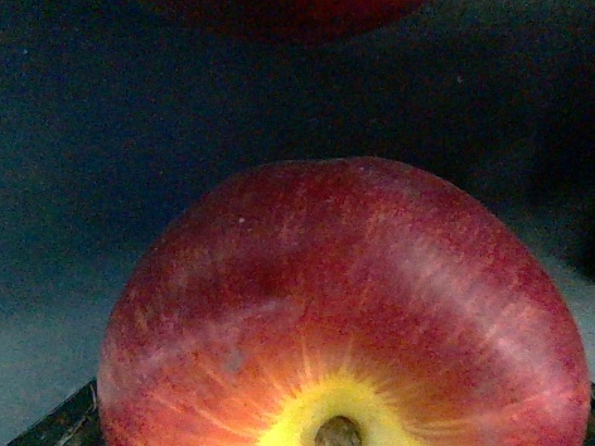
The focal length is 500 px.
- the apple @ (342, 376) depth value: 6.6 centimeters
